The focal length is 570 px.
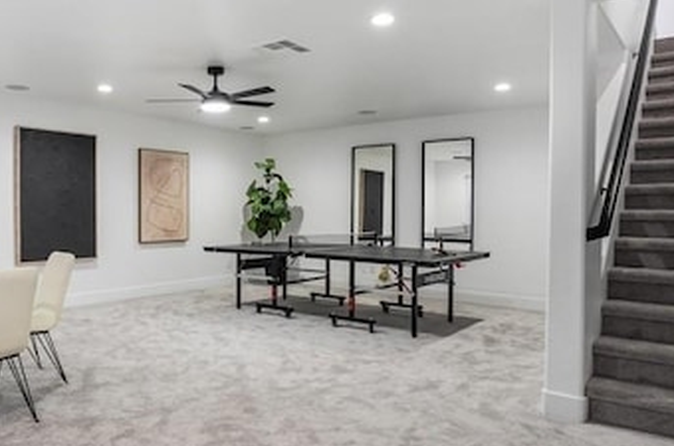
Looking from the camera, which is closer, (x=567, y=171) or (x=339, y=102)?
(x=567, y=171)

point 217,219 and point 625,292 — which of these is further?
point 217,219

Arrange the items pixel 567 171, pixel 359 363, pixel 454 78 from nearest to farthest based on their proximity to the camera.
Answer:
pixel 567 171, pixel 359 363, pixel 454 78

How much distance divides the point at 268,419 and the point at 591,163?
7.47ft

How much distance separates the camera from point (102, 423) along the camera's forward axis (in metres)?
2.77

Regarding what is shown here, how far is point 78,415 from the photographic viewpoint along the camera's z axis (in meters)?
2.85

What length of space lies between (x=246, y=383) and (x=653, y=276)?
2543 millimetres

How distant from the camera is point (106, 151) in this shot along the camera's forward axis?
641 centimetres

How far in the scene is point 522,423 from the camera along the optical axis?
324 centimetres

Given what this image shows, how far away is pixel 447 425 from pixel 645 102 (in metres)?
3.59

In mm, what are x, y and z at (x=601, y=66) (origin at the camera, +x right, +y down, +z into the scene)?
(1584, -968, 4013)

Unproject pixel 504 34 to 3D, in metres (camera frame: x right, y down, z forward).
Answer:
(1.10, -1.30, 4.34)

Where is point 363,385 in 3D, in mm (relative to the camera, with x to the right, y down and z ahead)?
(143, 1049, 3737)

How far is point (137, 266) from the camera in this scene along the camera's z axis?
6.83 meters

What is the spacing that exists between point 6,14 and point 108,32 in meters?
0.66

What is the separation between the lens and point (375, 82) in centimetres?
569

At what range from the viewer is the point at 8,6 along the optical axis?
3.14 metres

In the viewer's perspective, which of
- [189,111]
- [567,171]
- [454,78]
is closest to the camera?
[567,171]

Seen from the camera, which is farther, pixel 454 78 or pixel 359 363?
pixel 454 78

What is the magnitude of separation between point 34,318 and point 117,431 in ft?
3.54

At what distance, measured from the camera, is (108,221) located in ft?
21.1

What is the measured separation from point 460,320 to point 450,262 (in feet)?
3.56

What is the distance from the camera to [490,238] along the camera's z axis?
745 centimetres
